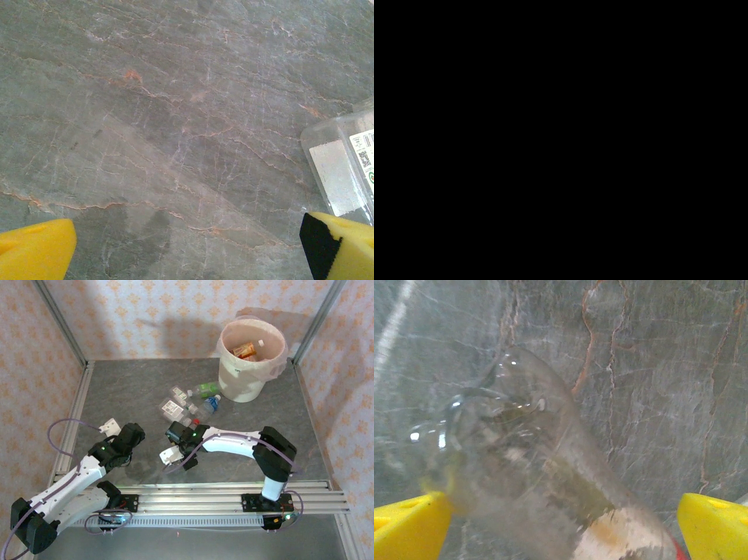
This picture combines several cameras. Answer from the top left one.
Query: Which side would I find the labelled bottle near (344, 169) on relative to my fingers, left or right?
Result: Right
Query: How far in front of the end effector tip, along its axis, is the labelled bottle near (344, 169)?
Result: 13.5cm
